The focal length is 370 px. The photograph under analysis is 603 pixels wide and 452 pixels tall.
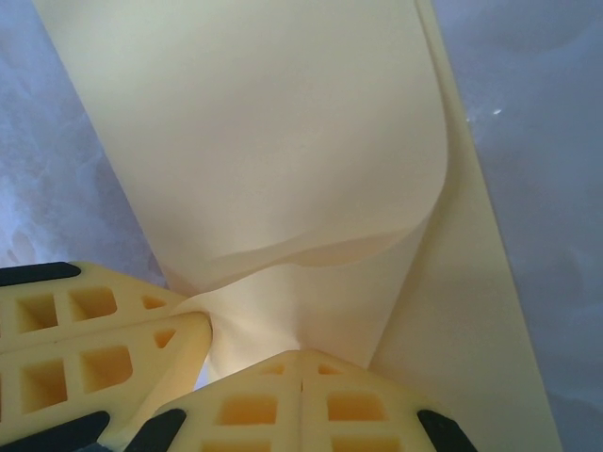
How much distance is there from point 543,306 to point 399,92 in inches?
1.68

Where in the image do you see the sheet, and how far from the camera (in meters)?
(272, 142), 0.079 meters

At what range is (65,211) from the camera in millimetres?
142

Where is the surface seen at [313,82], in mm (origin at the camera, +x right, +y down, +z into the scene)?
(2, -28, 69)

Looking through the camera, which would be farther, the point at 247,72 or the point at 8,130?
the point at 8,130

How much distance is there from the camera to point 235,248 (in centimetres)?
9.5

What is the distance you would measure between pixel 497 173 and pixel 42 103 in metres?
0.140

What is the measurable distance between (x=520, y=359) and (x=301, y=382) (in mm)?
40

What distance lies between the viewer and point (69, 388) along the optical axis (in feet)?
0.250

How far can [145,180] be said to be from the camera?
0.353 feet

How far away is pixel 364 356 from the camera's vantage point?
0.275 ft

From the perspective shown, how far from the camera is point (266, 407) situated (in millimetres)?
71

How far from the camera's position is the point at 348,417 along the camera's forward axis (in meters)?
0.072

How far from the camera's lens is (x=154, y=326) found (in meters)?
0.095

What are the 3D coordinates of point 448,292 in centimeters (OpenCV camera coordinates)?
(2.7, 1.2, 6.9)

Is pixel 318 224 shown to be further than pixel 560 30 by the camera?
Yes

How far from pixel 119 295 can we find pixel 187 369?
2.7 cm

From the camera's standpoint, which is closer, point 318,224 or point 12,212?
point 318,224
